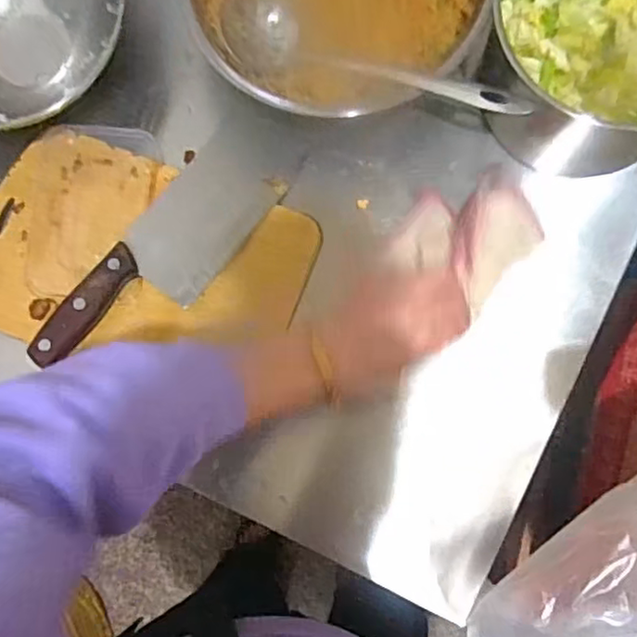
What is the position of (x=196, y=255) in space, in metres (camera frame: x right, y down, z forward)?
(-0.105, -0.052, 0.540)

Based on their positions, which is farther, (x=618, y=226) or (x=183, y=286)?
(x=618, y=226)

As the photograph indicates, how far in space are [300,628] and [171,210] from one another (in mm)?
355

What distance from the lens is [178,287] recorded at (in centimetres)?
52.9

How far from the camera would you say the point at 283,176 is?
1.881 ft

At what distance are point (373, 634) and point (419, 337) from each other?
0.228 m

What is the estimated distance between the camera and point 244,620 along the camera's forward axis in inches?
14.72

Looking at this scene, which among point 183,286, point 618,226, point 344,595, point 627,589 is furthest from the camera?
point 618,226

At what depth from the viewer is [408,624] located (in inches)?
18.52

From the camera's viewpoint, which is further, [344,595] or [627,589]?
[344,595]

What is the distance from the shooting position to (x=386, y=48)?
21.62 inches

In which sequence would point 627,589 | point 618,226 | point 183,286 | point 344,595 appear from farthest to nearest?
point 618,226, point 183,286, point 344,595, point 627,589

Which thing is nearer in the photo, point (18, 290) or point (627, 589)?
point (627, 589)

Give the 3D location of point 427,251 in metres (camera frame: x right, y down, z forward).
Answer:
(0.085, -0.050, 0.507)

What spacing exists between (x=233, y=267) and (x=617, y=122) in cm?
33.6

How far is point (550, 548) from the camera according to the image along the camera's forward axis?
382mm

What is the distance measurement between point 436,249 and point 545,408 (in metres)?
0.213

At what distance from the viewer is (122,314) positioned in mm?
512

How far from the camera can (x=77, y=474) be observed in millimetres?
305

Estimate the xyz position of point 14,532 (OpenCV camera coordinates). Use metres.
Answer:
(-0.134, 0.094, 0.261)

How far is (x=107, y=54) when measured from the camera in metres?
0.558

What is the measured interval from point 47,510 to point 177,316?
25.8 centimetres

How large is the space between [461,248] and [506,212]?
0.141 ft
